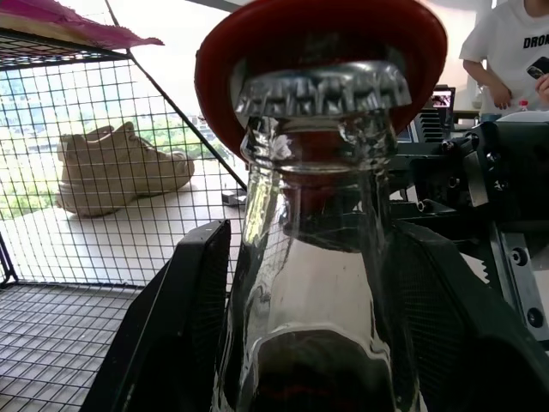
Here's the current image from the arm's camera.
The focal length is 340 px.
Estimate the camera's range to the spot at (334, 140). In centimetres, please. 7
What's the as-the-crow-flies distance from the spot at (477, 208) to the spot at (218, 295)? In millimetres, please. 105
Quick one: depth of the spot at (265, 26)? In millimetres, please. 63
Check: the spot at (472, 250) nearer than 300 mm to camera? Yes.
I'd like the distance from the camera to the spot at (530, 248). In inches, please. 5
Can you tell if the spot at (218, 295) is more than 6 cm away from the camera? Yes.
